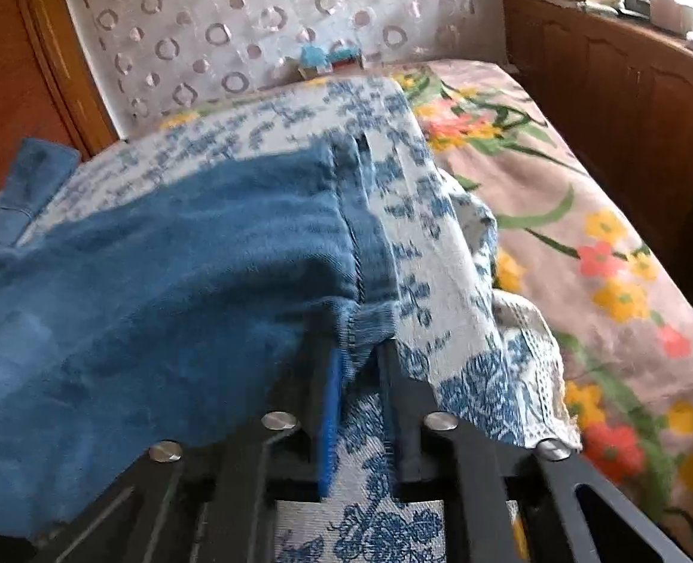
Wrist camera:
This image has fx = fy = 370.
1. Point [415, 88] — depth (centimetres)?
102.7 cm
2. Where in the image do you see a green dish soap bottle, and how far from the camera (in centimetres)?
no green dish soap bottle visible
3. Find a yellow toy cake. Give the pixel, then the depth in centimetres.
yellow toy cake not found
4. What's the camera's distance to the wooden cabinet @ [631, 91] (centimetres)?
81.4 cm
